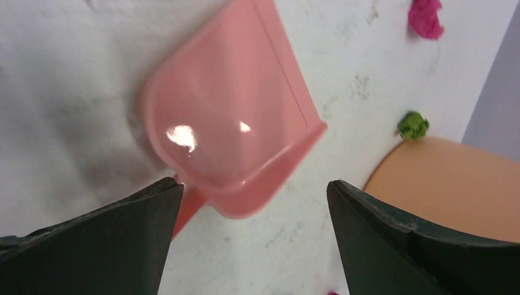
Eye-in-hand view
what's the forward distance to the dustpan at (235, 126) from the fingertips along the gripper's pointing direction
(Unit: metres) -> Close to 0.061 metres.
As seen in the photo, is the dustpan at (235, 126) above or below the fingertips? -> In the photo, the dustpan at (235, 126) is above the fingertips.
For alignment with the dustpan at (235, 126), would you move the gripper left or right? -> From what I can see, left.
